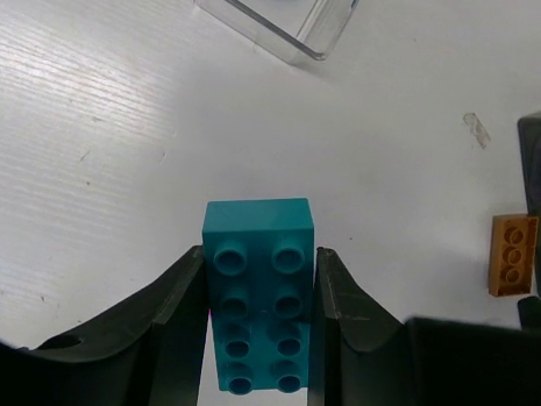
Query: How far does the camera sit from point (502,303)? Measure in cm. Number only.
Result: 37.4
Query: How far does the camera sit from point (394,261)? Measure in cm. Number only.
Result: 34.7
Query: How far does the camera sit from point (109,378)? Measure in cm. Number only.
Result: 6.6
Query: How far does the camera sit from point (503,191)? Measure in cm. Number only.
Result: 35.4
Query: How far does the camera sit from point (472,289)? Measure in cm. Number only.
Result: 36.5
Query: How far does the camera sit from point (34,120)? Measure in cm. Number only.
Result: 28.0
